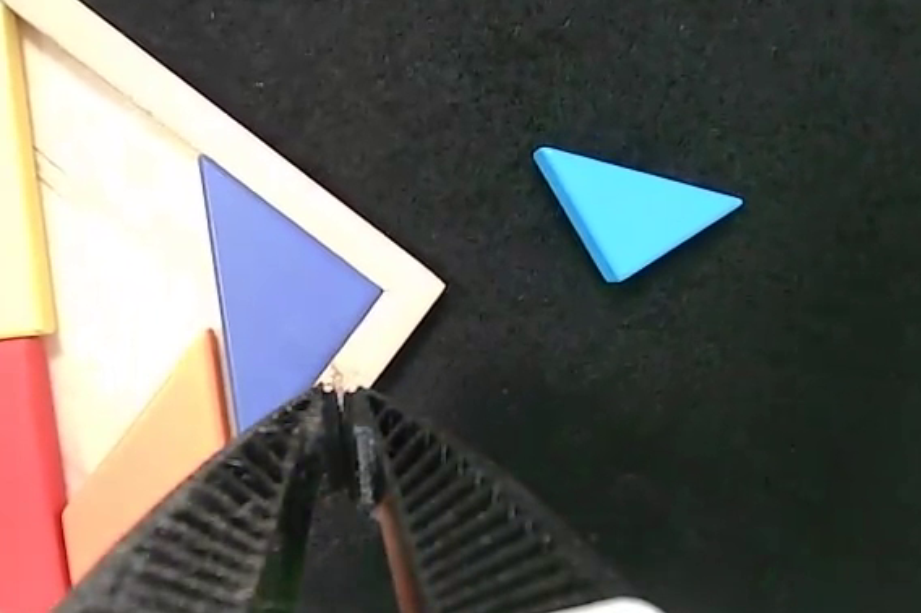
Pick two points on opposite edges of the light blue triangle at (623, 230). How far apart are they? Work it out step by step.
Actual span ≈ 2.5 cm
Opposite edges: (610, 281), (639, 172)
Apparent span = √((639 - 610)² + (281 - 172)²) = 113 px
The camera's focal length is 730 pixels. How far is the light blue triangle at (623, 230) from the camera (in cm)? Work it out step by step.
Depth = focal length × actual span / apparent span = 730 × 2.5 / 113 = 16.2 cm
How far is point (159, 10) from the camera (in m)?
0.155
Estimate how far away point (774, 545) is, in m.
0.169
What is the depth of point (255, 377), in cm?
15.3
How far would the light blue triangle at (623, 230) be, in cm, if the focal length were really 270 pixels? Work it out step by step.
Depth = focal length × actual span / apparent span = 270 × 2.5 / 113 = 6.0 cm
